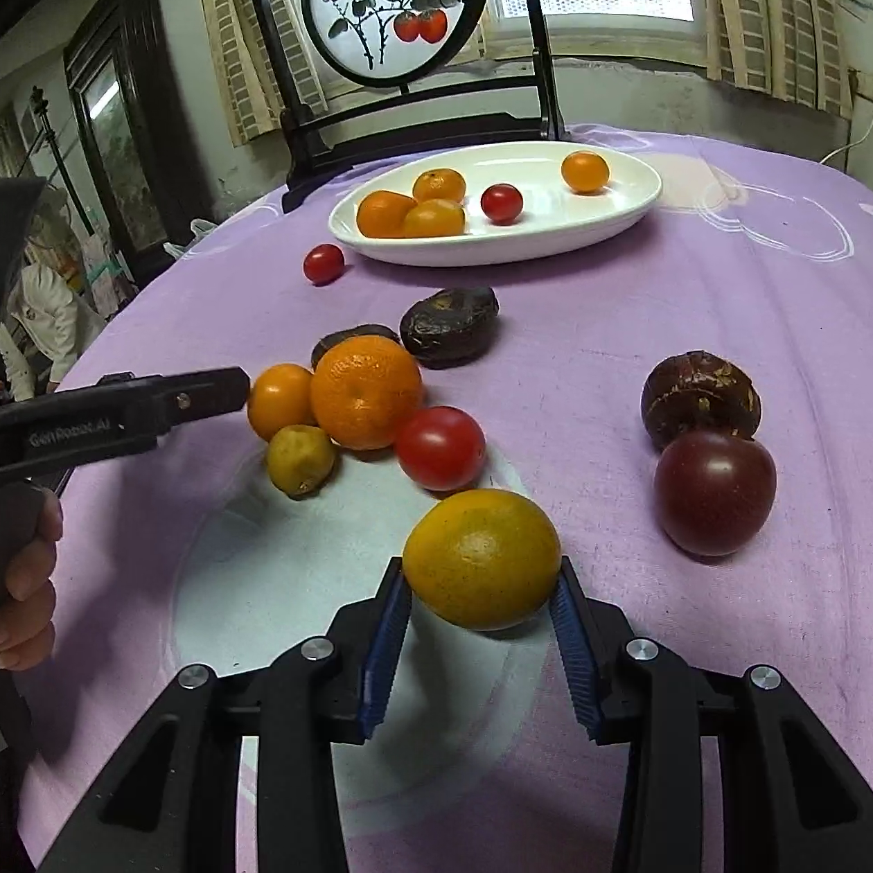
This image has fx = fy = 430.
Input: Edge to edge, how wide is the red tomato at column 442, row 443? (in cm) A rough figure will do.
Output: It measures about 3 centimeters.
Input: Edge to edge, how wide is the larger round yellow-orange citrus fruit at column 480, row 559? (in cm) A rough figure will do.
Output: It measures about 4 centimeters.
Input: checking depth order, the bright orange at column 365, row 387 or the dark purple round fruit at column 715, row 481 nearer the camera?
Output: The dark purple round fruit, it seems.
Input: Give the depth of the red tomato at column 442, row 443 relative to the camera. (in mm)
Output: 137 millimeters from the camera.
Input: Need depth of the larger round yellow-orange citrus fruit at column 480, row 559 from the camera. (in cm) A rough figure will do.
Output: Approximately 10 centimeters.
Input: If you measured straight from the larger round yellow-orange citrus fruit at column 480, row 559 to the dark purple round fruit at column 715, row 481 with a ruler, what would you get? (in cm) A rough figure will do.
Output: Close to 7 centimeters.
